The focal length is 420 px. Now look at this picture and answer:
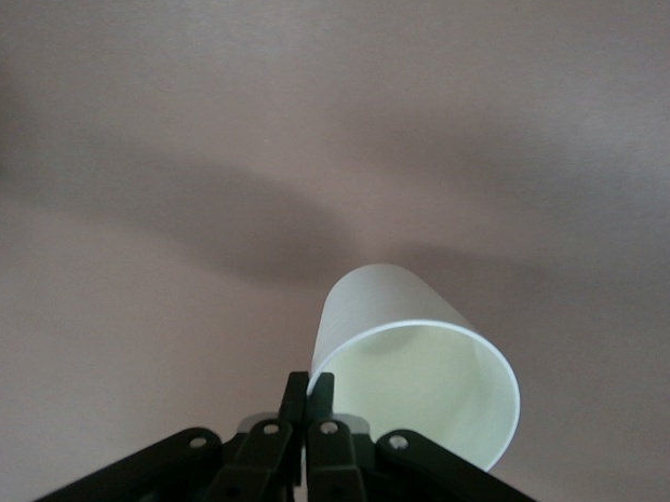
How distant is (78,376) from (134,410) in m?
0.054

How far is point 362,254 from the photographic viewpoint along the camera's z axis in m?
0.284

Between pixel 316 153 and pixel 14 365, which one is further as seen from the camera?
pixel 14 365

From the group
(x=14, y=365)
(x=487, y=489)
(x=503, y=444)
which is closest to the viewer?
(x=487, y=489)

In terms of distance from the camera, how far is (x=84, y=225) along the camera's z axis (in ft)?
0.957

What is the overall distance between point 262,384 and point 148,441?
0.128 m

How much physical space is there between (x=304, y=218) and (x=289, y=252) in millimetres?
27

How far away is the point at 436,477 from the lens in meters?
0.095

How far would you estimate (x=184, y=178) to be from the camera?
27.3 cm

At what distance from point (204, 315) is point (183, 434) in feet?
0.682

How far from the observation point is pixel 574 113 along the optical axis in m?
0.240

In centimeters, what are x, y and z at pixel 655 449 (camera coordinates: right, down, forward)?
(25.4, 15.8, 32.8)

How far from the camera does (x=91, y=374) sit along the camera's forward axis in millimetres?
343

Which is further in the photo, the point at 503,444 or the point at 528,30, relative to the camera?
the point at 528,30

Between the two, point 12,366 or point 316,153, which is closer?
point 316,153

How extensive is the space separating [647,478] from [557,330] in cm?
16.9

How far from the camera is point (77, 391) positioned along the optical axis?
35.1 cm

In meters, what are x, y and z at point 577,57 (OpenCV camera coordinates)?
(0.134, -0.107, 0.229)

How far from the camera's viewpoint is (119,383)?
1.130 ft

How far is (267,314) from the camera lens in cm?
30.8

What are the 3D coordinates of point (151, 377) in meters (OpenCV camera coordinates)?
(-0.149, 0.103, 0.339)

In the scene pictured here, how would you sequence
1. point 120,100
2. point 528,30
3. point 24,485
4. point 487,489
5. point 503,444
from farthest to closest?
point 24,485 > point 120,100 > point 528,30 > point 503,444 > point 487,489

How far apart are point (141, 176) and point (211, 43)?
0.097 m
